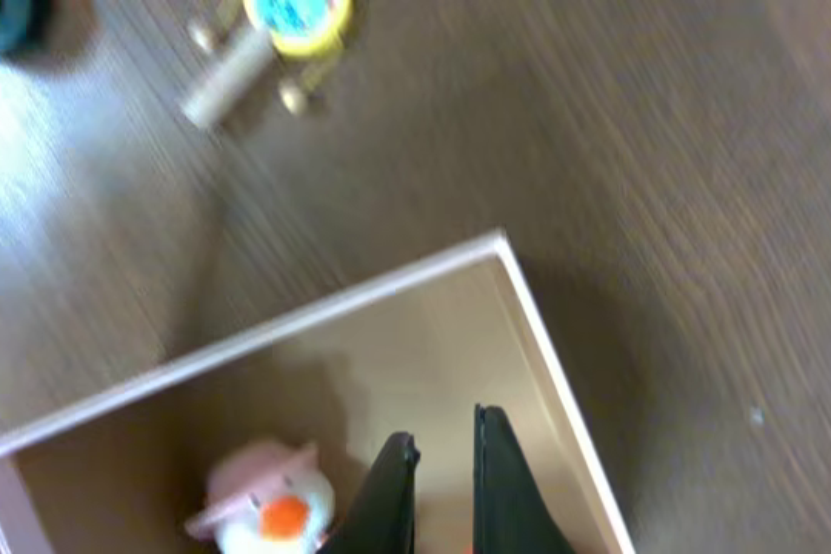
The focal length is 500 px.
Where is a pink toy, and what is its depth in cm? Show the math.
Position in the image: (268, 514)
Opposite edges: (208, 497), (333, 497)
Apparent span = 333 - 208 = 125 px
Physical span ≈ 5.6 cm
Distance from the camera = focal length × physical span / apparent span = 500 × 5.6 / 125 = 22.4 cm
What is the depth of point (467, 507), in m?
0.249
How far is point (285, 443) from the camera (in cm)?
25.5
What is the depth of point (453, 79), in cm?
24.5
